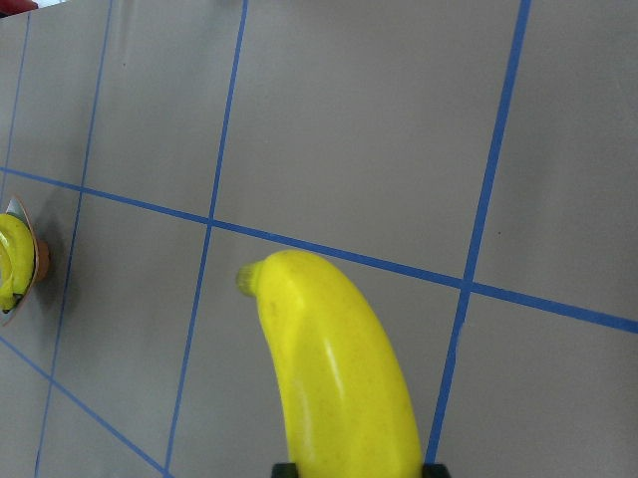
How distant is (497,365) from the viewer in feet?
1.451

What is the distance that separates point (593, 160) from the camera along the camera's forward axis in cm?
40.8

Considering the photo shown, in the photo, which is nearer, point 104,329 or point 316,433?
point 316,433

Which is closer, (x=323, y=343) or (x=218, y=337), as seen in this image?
(x=323, y=343)

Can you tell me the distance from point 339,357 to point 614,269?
13.84 inches

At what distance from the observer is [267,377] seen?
59.4cm

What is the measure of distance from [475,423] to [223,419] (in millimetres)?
343

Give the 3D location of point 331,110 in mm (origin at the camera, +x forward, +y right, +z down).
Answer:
(563, 15, -156)

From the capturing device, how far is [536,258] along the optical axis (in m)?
0.429

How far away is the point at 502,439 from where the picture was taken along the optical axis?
43.6 centimetres

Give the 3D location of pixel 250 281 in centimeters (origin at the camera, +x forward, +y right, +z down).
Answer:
(20.1, -3.0, 1.9)

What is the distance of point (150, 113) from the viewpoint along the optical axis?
0.757 meters

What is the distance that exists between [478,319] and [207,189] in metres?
0.416

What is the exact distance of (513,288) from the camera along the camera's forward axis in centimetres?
43.8

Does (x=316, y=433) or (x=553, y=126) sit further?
(x=553, y=126)

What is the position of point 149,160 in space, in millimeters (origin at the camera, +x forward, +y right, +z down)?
(752, -278, -126)

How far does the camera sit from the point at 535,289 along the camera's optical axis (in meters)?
0.428

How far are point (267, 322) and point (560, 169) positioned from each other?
35.9 centimetres

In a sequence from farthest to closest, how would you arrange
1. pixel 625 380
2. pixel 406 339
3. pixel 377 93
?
1. pixel 377 93
2. pixel 406 339
3. pixel 625 380

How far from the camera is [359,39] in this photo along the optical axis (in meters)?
0.546

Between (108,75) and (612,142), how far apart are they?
0.799m

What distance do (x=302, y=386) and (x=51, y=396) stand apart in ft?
3.031

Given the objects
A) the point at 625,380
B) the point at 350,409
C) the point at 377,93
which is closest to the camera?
the point at 350,409
